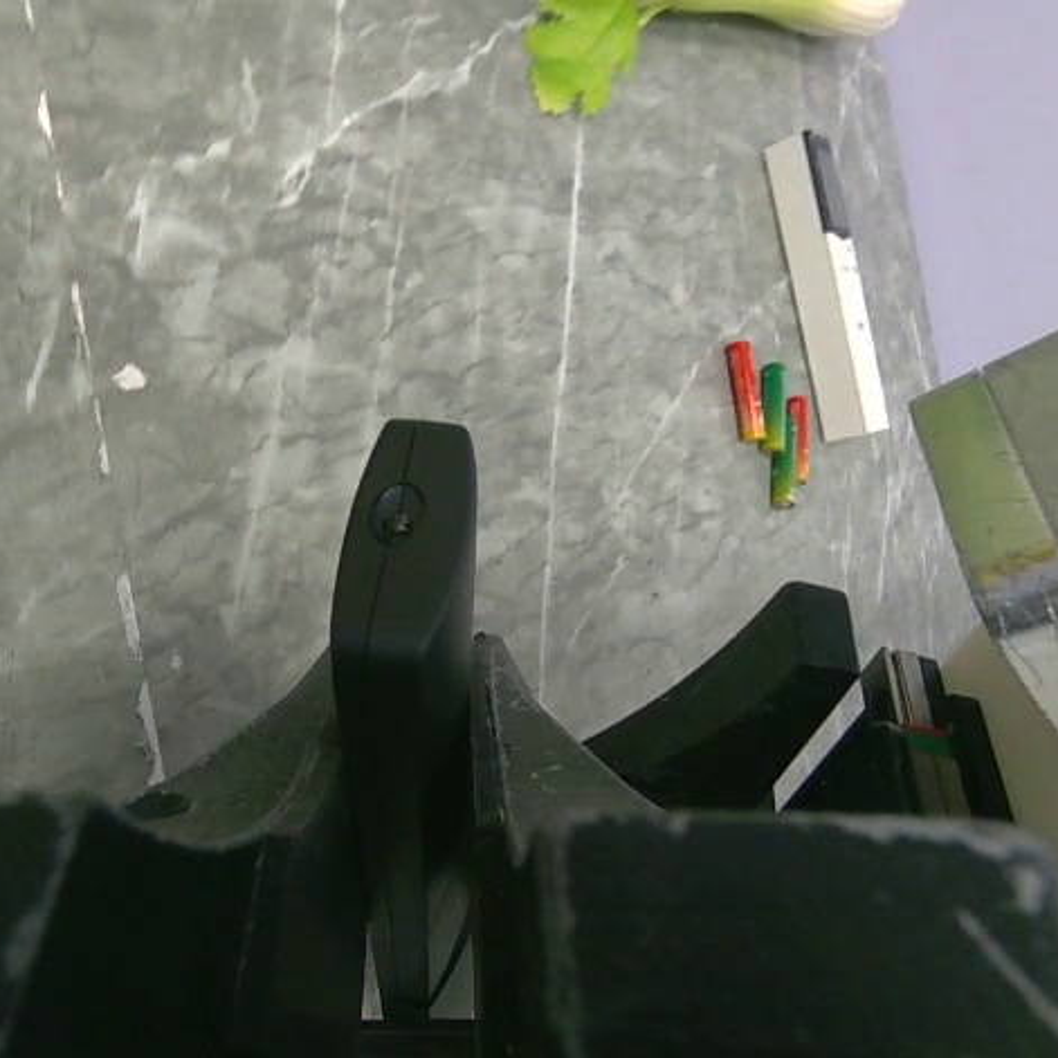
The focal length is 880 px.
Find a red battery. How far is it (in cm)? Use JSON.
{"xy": [740, 353], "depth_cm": 37.8}
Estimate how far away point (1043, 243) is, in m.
0.59
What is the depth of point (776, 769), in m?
0.16
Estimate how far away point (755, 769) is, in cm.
15.6
